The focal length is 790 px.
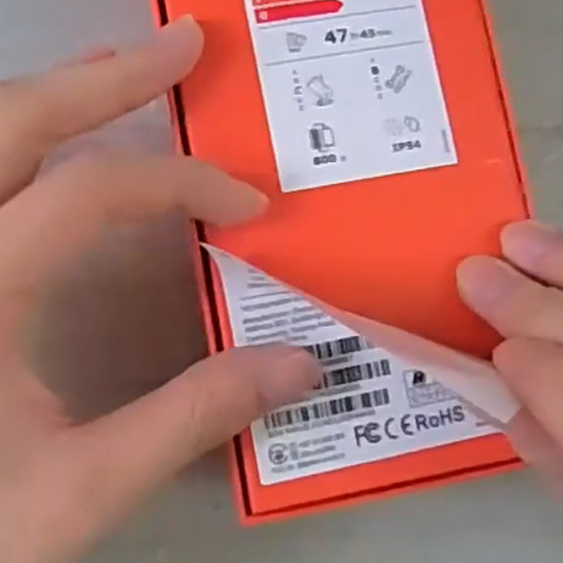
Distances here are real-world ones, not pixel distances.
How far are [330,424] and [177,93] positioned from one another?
94 millimetres

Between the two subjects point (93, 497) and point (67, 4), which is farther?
point (67, 4)

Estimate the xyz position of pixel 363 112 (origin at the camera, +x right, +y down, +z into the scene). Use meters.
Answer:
(0.022, -0.045, 0.208)

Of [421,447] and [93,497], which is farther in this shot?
[421,447]

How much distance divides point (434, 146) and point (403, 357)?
0.057 metres

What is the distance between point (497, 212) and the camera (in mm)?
211

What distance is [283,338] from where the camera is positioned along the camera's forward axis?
0.661ft

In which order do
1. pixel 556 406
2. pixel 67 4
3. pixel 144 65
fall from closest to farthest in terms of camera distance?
pixel 556 406 → pixel 144 65 → pixel 67 4

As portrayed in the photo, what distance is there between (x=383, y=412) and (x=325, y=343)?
0.074 feet

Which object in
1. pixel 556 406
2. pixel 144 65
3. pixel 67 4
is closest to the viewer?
pixel 556 406

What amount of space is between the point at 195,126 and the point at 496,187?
82 millimetres

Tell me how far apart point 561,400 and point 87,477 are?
0.099 meters

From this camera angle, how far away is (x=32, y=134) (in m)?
0.180

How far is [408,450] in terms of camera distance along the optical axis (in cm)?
20.3

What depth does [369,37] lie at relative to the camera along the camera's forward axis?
0.689 feet

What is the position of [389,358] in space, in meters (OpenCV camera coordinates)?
(0.027, 0.020, 0.204)

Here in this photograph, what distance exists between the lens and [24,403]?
16.8 cm

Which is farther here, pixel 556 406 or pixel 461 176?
pixel 461 176

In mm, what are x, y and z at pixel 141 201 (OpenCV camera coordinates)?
(-32, -18, 176)

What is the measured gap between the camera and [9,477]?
0.538 ft

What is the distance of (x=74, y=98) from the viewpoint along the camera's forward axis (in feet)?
0.602

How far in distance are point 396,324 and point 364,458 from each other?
35 mm

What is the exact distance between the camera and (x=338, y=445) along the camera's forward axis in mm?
202
